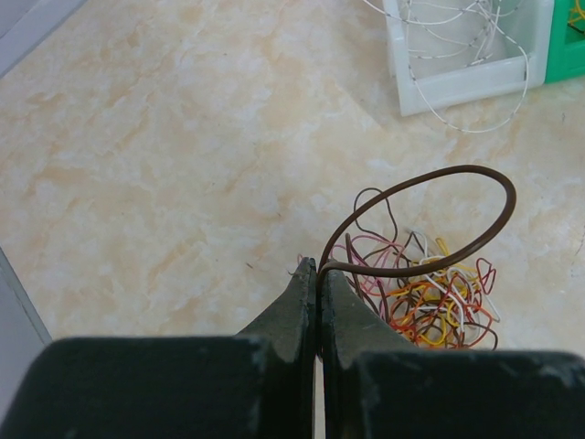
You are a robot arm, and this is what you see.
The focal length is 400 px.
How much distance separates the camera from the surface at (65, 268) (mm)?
About 432 millimetres.
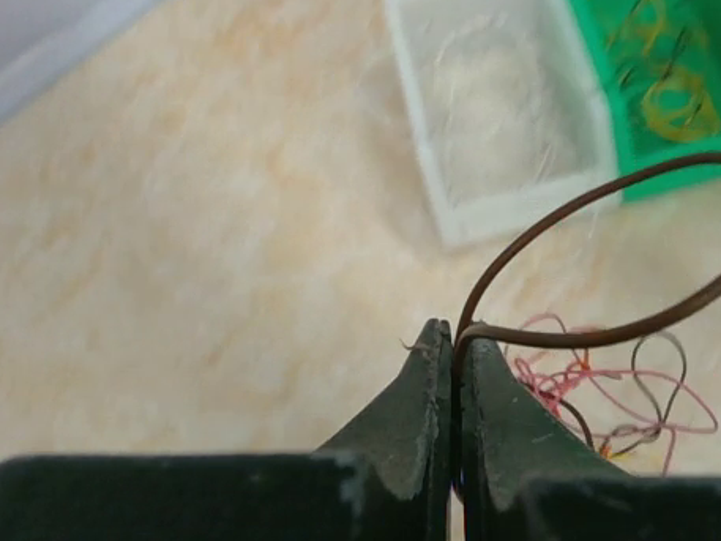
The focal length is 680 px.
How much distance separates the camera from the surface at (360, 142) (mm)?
About 528 millimetres.
